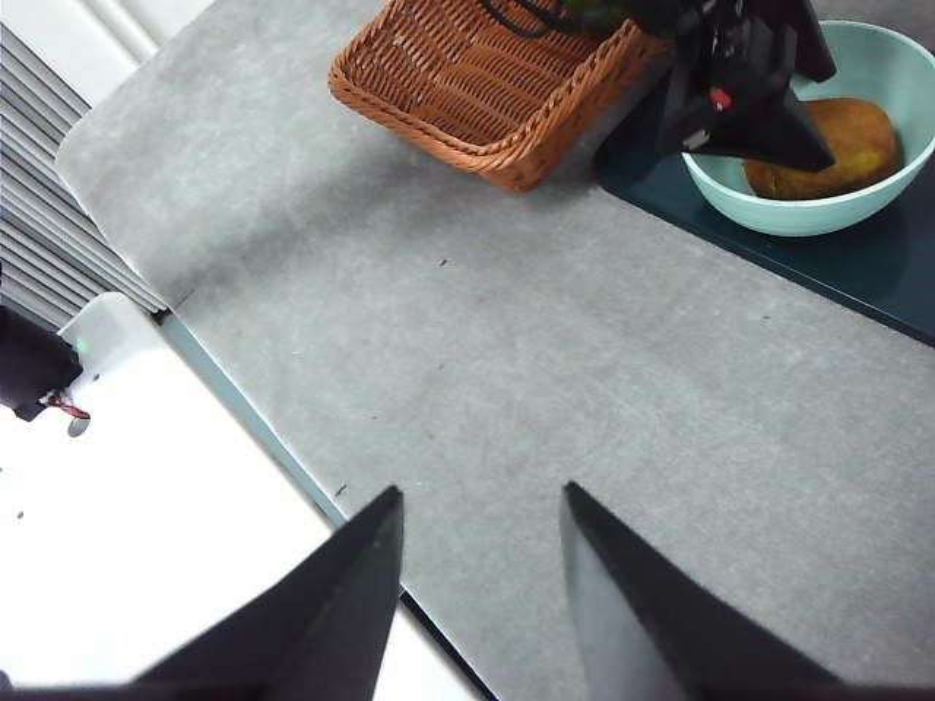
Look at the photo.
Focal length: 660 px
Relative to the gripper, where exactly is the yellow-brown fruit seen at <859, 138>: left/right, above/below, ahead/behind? Right 17.8 centimetres, up 5.2 centimetres, forward 22.1 centimetres
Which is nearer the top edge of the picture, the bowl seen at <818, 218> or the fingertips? The bowl seen at <818, 218>
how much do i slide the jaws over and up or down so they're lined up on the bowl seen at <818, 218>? Right 15.4 centimetres, up 1.8 centimetres
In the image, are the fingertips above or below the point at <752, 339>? Below
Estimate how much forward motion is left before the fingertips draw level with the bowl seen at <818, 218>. 19.9 centimetres
